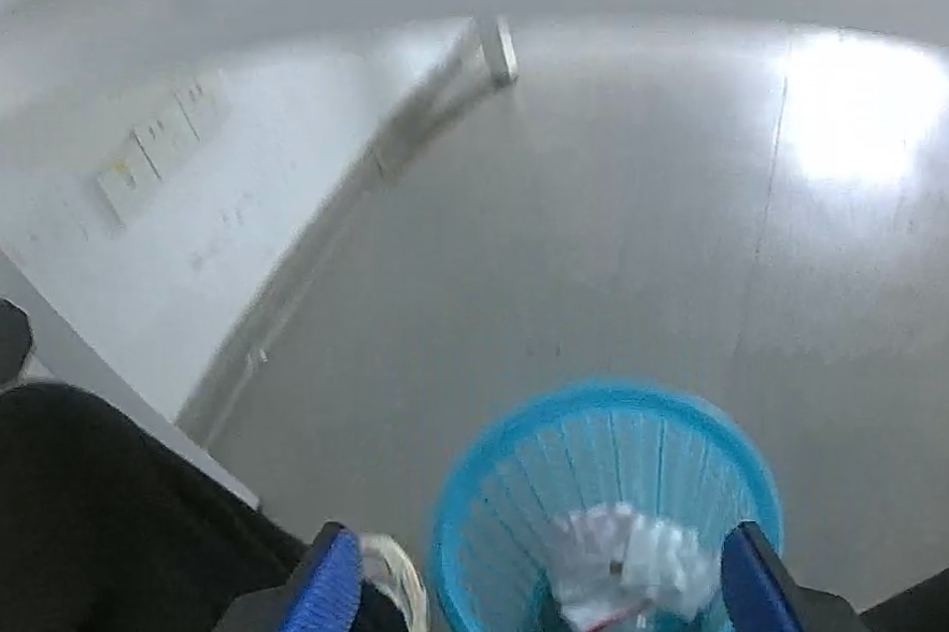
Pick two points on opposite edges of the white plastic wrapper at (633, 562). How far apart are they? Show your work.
Real size ≈ 14.8 cm
Endpoints: (560, 612), (687, 527)
Apparent size = √((687 - 560)² + (612 - 527)²) = 153 px
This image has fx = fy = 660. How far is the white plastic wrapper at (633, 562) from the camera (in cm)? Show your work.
Depth = focal length · real size / apparent size = 660 · 14.8 / 153 = 63.8 cm
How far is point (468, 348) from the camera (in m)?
0.92
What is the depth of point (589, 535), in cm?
63.7
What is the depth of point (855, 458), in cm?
72.3
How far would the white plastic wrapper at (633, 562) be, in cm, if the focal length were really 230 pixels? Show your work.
Depth = focal length · real size / apparent size = 230 · 14.8 / 153 = 22.2 cm
